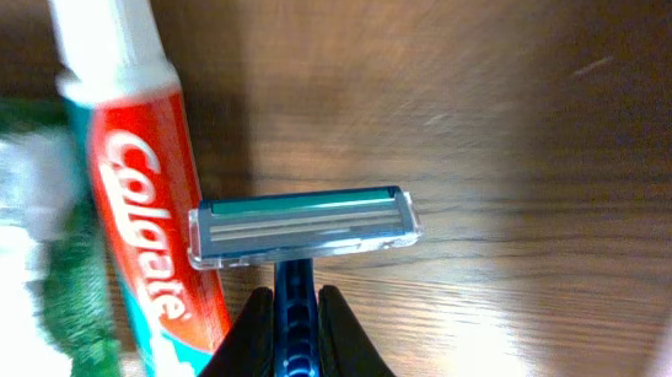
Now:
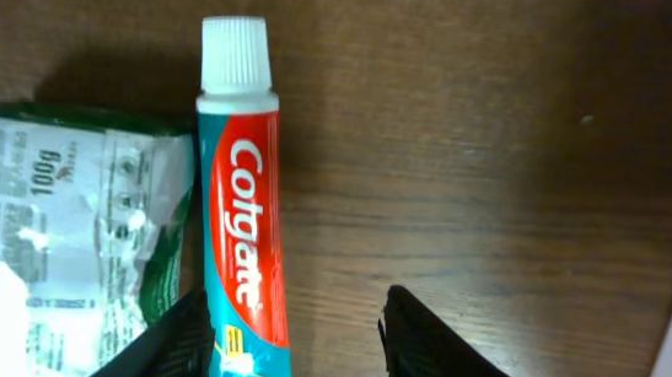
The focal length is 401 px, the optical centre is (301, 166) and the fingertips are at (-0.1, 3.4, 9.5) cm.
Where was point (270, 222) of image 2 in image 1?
[180, 227]
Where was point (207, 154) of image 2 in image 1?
[86, 151]
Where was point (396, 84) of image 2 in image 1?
[334, 34]
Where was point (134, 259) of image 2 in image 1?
[26, 281]
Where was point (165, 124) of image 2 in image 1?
[31, 115]
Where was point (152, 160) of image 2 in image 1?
[13, 166]
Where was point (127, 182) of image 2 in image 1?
out of view
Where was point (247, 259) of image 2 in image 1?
[159, 269]
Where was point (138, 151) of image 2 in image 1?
out of view
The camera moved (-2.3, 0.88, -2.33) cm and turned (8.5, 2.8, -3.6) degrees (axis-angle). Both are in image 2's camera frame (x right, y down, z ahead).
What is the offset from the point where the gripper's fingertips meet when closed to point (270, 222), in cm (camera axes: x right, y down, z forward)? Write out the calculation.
Match in image 1: (180, 227)
Lens distortion: small
With the camera's turn undone = (180, 227) rotated by (-8.5, -2.8, 3.6) degrees = (148, 282)
Shift in x = 148 - 270 = -122 px
Pixels from centre = 148 - 301 = -153 px
Depth = (focal length * move right - pixels from centre * move ahead) / shift = (401 * (-2.3) - (-153) * (-2.33)) / (-122) = (-922.3 - 356.49) / (-122) = -1278.79 / (-122) = 10.5 cm
Right of the camera = (x - centre x) * depth / focal length = (270 - 301) * 10.5 / 401 = -0.8 cm
Down from the camera = (y - centre y) * depth / focal length = (222 - 166) * 10.5 / 401 = 1.5 cm
Offset = (right, down, depth) - fingertips = (-0.8, 1.5, 10.5) - (-0.1, 3.4, 9.5) = (-0.7, -1.9, 1.0) cm
Between the fingers? no
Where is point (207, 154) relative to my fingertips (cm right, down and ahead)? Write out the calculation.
Match in image 1: (86, 151)
Lens distortion: small
With the camera's turn undone = (86, 151) rotated by (-8.5, -2.8, 3.6) degrees = (59, 196)
Shift in x = 59 - 207 = -148 px
Pixels from centre = 59 - 301 = -242 px
Depth = (focal length * move right - pixels from centre * move ahead) / shift = (401 * (-2.3) - (-242) * (-2.33)) / (-148) = (-922.3 - 563.86) / (-148) = -1486.16 / (-148) = 10.0 cm
Right of the camera = (x - centre x) * depth / focal length = (207 - 301) * 10.0 / 401 = -2.3 cm
Down from the camera = (y - centre y) * depth / focal length = (154 - 166) * 10.0 / 401 = -0.3 cm
Offset = (right, down, depth) - fingertips = (-2.3, -0.3, 10.0) - (-0.1, 3.4, 9.5) = (-2.2, -3.7, 0.5) cm
Between the fingers? no
